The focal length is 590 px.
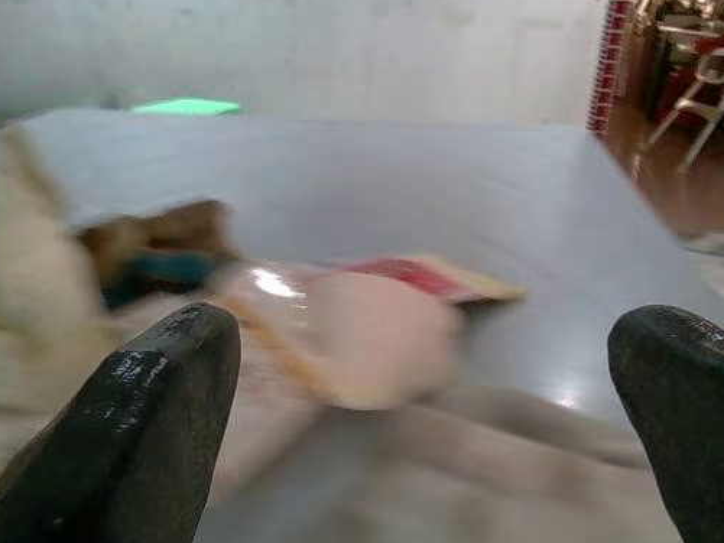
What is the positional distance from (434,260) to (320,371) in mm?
179

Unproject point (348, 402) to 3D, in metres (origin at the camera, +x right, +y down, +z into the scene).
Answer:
(-0.005, 0.053, 0.237)

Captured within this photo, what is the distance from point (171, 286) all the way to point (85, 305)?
5.6 cm

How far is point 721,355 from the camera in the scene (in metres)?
0.08

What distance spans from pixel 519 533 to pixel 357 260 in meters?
0.24

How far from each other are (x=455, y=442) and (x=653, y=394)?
0.16 metres

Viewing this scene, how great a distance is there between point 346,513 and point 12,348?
0.556ft

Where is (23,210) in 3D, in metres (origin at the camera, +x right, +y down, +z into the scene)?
(-0.159, -0.029, 0.280)

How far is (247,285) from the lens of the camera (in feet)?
0.85

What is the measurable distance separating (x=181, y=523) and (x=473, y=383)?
22.5 cm

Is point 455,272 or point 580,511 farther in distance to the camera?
point 455,272

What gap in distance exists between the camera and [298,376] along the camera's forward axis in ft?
0.76

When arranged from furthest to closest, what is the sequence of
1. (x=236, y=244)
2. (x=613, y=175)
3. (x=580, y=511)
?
(x=613, y=175) > (x=236, y=244) > (x=580, y=511)

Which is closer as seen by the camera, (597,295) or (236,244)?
(597,295)

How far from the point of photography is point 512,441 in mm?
238

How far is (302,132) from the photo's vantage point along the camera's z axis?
86.4 centimetres

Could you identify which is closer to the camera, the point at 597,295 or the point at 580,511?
the point at 580,511

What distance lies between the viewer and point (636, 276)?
0.40 metres

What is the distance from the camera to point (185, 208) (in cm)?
37.8

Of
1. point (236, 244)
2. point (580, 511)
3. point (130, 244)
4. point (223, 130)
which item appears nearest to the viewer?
point (580, 511)

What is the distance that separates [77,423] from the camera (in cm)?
6.4

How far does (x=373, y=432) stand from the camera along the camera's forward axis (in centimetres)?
24.6

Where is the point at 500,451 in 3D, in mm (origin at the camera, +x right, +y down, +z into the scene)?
(56, 73, 233)
